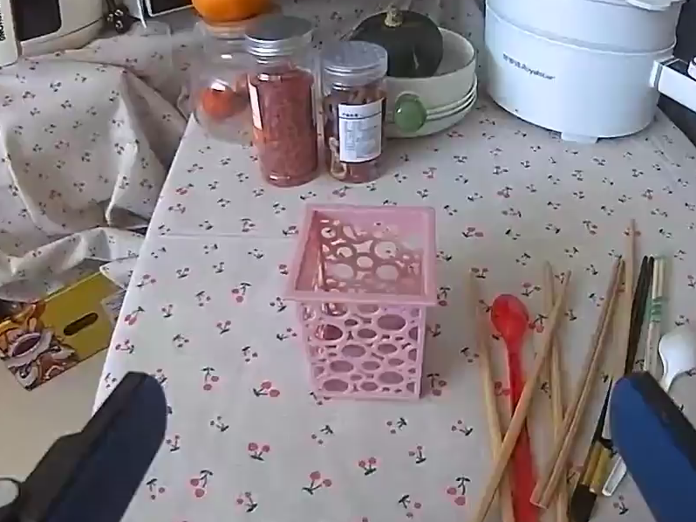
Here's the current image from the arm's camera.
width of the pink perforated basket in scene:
0.07m
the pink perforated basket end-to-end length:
0.12m
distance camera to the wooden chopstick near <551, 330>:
0.36m
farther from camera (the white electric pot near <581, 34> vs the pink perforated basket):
The white electric pot
